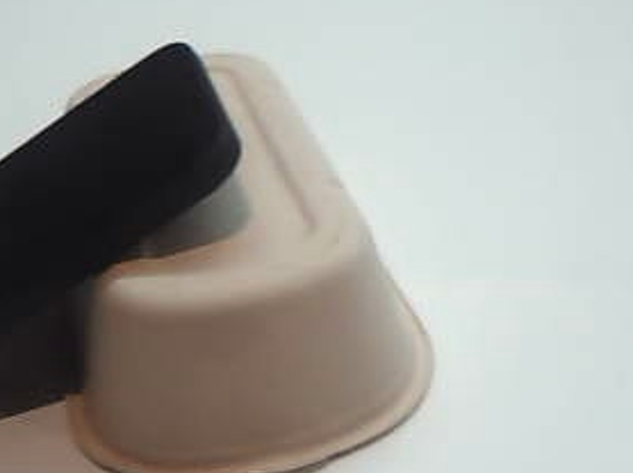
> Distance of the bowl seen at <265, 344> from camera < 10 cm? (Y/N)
N
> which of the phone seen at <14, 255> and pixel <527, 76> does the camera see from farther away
Pixel <527, 76>
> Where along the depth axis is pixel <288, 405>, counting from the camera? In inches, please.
11.7 in
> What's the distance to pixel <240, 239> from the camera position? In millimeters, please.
302 mm
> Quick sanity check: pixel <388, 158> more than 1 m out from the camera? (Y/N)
N
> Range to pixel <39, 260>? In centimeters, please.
29.9 cm
